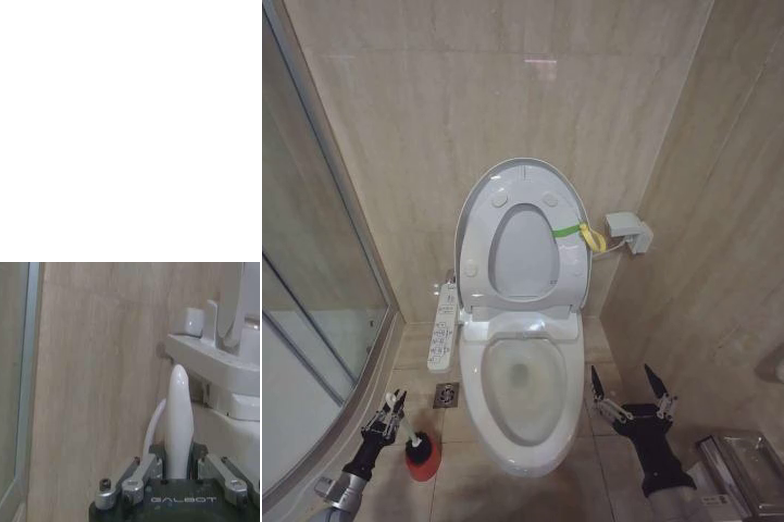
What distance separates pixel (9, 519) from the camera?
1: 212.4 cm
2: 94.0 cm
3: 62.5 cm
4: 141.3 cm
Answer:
3
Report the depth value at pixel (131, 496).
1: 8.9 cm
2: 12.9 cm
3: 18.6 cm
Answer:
2
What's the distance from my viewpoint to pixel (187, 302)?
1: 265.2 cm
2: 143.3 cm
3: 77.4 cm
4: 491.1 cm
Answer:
3
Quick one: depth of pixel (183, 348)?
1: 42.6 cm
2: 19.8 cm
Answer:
1
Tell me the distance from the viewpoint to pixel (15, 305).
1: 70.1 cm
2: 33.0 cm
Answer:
1
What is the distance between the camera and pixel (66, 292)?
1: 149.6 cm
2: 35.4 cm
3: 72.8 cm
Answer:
3
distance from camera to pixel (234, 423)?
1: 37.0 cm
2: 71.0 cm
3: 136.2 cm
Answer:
1
